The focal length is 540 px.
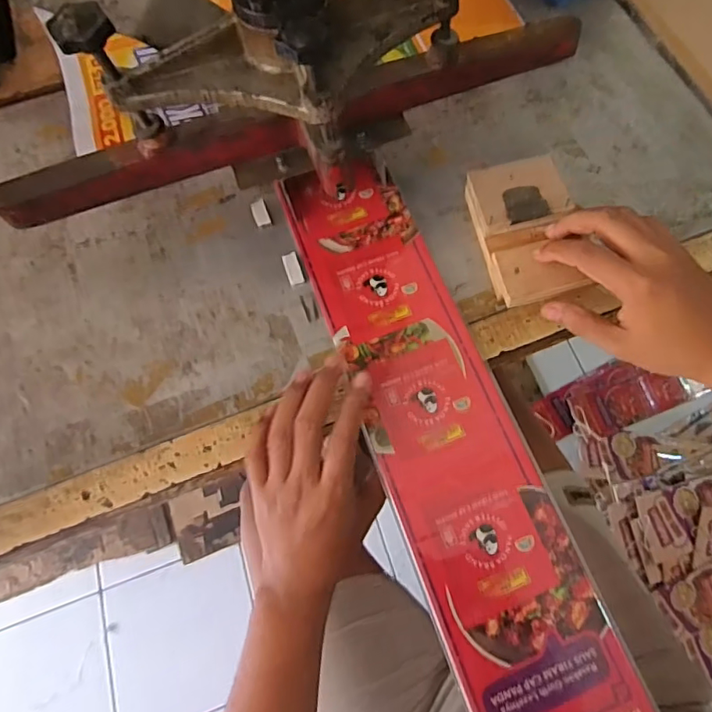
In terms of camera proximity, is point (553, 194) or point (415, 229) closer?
point (553, 194)

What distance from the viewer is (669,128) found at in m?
0.474

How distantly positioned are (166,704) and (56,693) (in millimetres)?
218

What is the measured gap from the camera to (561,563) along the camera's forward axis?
362 millimetres

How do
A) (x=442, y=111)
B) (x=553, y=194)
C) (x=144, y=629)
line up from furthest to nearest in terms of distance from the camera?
(x=144, y=629)
(x=442, y=111)
(x=553, y=194)

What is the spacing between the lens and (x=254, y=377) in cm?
44.4

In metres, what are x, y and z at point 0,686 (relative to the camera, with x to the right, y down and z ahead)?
(-0.713, 0.672, 1.275)

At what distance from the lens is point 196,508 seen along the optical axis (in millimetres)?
1328

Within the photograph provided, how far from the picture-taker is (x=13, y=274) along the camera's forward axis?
51.2 cm

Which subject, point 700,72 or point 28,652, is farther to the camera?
point 28,652

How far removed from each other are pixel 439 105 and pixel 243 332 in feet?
0.969

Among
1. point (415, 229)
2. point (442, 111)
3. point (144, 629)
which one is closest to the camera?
point (415, 229)

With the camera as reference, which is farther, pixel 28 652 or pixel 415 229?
pixel 28 652

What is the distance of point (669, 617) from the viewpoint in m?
0.992

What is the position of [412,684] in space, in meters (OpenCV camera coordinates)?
(0.060, 0.316, 0.541)

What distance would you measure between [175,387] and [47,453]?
3.98 inches

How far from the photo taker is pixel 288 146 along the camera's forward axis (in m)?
0.456

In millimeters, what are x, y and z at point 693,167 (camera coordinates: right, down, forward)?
(314, -176, 453)

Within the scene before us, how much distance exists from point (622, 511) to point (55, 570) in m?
1.228

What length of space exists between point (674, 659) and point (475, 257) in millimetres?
443

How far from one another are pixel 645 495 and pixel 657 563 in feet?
0.412

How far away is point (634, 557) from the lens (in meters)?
1.008

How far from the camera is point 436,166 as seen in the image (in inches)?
19.54
